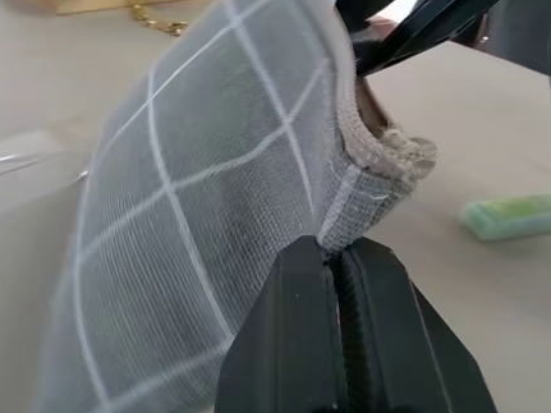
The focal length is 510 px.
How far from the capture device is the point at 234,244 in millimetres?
119

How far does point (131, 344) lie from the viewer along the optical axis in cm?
12.1

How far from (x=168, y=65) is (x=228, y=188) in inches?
3.43

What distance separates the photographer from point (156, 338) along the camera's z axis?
0.118m

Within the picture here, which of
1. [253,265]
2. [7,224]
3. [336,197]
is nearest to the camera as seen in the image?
[336,197]

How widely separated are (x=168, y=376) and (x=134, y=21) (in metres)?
0.435

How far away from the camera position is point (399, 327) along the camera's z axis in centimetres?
6.6

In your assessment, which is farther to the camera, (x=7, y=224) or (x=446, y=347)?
(x=7, y=224)

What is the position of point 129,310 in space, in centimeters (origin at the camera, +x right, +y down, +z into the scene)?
(-3.6, 2.6, 12.6)

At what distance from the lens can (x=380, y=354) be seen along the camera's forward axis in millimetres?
62

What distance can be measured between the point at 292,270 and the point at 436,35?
6.23 inches

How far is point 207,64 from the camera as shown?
6.76 inches

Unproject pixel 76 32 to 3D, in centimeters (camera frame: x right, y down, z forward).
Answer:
(-16.7, -14.6, 42.5)

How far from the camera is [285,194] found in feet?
0.378

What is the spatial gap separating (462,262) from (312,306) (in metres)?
0.201

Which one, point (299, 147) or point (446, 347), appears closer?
point (446, 347)

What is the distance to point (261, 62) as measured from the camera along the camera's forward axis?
5.85 inches

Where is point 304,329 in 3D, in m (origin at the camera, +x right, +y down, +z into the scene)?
(0.004, 0.016, 0.065)

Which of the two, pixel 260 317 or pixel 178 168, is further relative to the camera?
pixel 178 168

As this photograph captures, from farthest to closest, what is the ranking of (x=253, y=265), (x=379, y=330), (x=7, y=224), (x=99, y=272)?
(x=7, y=224)
(x=99, y=272)
(x=253, y=265)
(x=379, y=330)

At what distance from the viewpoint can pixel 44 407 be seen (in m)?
0.137

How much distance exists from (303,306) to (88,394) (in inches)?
3.34

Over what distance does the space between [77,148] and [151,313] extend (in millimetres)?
183
